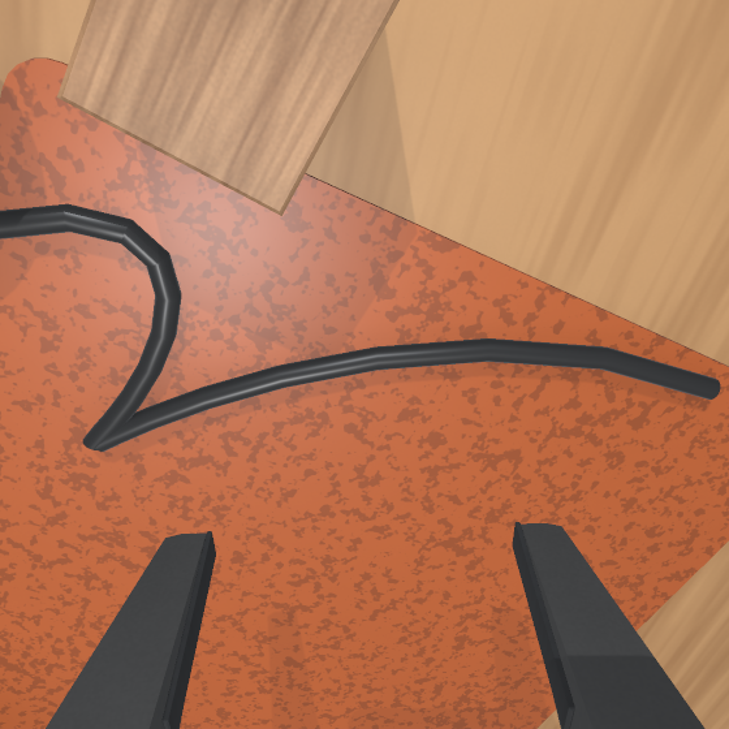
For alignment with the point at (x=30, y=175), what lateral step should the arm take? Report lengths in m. Left 0.077 m
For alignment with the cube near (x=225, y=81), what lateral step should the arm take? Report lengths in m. Left 0.023 m
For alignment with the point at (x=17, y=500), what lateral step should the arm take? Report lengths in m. Left 0.107 m
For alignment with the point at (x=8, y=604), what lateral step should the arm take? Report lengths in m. Left 0.122 m
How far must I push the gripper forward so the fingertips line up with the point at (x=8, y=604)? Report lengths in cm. Approx. 5.6 cm
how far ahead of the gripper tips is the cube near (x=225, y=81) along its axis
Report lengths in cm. Approx. 2.1 cm
